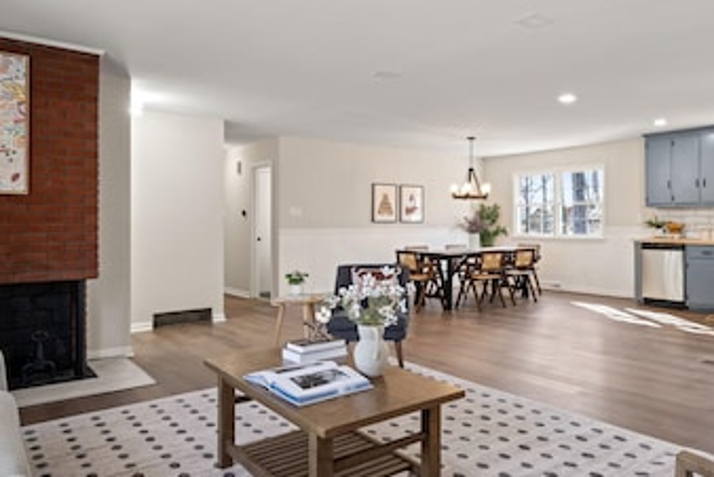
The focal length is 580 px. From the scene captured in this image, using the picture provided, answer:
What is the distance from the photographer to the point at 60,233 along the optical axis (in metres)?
4.69

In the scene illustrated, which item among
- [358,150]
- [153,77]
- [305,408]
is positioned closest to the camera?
[305,408]

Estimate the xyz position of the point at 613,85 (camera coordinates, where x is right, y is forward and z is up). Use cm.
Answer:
(238, 498, 142)

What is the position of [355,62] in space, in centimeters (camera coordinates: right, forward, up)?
(3, 466, 141)

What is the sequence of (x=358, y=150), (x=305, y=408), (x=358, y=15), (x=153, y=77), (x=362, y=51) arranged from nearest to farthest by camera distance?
(x=305, y=408), (x=358, y=15), (x=362, y=51), (x=153, y=77), (x=358, y=150)

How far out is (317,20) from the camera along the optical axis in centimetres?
374

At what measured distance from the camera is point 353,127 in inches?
305

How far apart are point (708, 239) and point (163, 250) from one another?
670 centimetres

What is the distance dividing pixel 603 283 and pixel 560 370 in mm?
4831

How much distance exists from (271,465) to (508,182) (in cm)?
848

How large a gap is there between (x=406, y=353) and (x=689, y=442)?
2.65 m

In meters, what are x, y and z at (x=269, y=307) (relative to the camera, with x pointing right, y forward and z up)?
(-1.09, 8.27, -0.91)

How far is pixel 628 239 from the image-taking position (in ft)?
27.1

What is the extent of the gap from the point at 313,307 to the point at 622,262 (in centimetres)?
543

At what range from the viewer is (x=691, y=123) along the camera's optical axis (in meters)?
6.65

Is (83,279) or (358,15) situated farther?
(83,279)

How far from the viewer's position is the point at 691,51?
3873 mm

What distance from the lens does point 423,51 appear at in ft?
14.1

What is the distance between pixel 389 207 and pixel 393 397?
7.32 meters

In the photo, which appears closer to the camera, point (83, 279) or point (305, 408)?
point (305, 408)

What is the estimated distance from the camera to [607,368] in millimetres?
4371

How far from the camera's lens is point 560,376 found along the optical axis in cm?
421

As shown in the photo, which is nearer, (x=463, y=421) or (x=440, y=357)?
(x=463, y=421)
